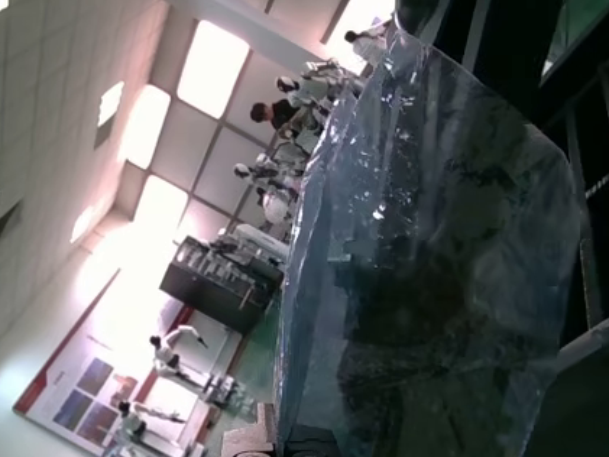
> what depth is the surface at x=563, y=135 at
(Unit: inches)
Roughly 19.7 in.
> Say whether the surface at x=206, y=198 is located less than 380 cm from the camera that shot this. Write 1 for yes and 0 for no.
0
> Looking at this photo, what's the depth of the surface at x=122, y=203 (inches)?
The camera is 381.3 in from the surface at x=122, y=203.
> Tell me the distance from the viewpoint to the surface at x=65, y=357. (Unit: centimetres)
Roughly 801.2 cm.
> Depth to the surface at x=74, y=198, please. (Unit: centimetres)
The surface at x=74, y=198 sits about 815.1 cm away.
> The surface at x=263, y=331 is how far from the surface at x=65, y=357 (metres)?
2.914 m or so.
